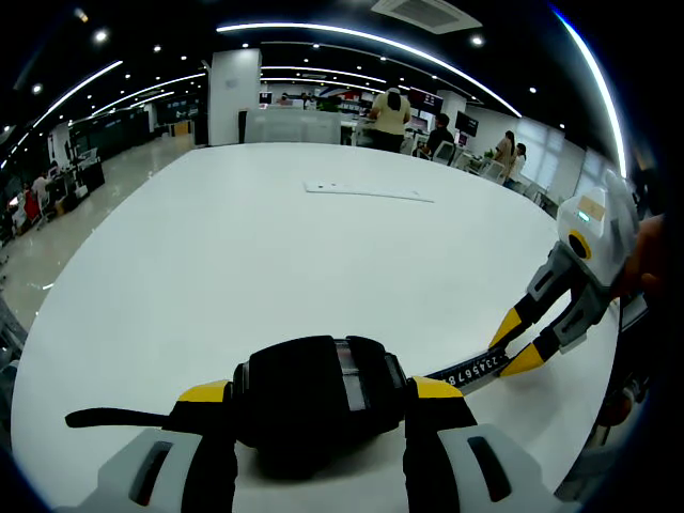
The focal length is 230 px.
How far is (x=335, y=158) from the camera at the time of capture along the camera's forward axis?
664mm

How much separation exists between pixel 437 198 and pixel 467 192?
0.761 feet

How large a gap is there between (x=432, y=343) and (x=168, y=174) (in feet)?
2.376

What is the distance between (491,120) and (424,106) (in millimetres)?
2917

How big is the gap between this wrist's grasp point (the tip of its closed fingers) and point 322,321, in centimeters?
8.3

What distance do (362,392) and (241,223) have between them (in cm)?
29.1

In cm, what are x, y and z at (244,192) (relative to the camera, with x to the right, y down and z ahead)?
(-16.3, -14.7, 38.9)

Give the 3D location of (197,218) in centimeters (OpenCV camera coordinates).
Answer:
(-21.1, -8.3, 30.9)

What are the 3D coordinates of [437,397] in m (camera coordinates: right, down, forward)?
(0.046, 0.054, 0.079)

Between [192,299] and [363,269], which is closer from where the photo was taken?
[192,299]

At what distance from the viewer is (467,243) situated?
13.59 inches

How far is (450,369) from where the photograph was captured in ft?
0.526

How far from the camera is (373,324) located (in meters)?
0.198

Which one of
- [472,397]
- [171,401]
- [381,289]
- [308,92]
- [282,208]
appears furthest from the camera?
[308,92]

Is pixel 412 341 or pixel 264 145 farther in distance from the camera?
pixel 264 145

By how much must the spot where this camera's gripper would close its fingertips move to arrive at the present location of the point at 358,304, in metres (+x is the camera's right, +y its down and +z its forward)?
(0.023, -0.027, 0.100)

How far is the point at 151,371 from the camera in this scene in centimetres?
12.9

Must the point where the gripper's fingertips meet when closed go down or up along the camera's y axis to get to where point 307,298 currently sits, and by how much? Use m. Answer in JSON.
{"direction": "up", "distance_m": 0.032}

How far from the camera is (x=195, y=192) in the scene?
38.6cm

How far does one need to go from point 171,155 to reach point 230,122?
5.595 feet

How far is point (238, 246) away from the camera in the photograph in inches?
10.42

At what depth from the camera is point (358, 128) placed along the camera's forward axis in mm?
2982

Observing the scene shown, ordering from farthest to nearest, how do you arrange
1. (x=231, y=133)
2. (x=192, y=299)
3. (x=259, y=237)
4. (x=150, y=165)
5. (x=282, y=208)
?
1. (x=231, y=133)
2. (x=150, y=165)
3. (x=282, y=208)
4. (x=259, y=237)
5. (x=192, y=299)

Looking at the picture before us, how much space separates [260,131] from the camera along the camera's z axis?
0.921 meters

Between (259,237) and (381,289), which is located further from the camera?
(259,237)

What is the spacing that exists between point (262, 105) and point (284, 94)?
2.543ft

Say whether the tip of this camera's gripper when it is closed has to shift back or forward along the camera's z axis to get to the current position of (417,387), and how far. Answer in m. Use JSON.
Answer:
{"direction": "back", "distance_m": 0.028}
